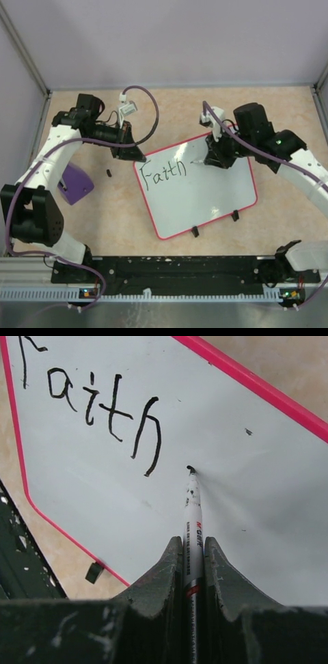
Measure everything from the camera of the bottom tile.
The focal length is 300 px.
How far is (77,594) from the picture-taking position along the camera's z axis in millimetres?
394

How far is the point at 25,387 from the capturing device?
0.244m

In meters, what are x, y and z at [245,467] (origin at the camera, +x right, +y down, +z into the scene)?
(0.045, -0.018, 0.158)

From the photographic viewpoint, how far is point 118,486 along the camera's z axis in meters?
0.246

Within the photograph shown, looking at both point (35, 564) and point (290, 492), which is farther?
point (35, 564)

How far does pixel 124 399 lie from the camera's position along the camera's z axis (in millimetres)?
186

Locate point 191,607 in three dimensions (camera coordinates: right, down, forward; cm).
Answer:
(0.9, 3.6, 9.7)

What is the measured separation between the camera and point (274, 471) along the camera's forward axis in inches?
5.84

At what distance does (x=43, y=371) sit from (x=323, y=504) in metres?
0.203

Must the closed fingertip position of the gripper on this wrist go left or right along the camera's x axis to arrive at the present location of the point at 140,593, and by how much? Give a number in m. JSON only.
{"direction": "left", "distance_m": 0.023}

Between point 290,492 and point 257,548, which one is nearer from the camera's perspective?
point 290,492

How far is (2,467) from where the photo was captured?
42.4cm

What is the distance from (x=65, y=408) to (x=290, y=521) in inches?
6.95

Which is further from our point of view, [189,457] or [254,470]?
[189,457]

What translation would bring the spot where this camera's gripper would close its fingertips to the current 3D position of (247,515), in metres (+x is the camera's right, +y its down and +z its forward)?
(0.034, -0.012, 0.030)

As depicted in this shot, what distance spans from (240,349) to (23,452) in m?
0.272

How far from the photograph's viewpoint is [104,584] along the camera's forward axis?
38.6 centimetres

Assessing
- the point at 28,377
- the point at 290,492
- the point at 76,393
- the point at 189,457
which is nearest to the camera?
the point at 290,492

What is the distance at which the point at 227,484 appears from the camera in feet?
0.569

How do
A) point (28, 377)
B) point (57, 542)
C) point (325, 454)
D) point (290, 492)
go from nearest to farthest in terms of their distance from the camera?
point (325, 454)
point (290, 492)
point (28, 377)
point (57, 542)

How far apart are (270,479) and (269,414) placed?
36 mm

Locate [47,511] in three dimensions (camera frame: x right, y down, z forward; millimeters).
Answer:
(-130, 13, 356)

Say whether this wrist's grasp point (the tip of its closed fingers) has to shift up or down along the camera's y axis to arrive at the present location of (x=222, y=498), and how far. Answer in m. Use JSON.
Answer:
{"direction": "up", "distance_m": 0.023}

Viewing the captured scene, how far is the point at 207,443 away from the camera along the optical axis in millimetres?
166

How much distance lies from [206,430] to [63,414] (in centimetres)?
12.5

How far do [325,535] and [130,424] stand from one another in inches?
5.35

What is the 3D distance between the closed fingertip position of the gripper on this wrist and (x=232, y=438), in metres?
0.058
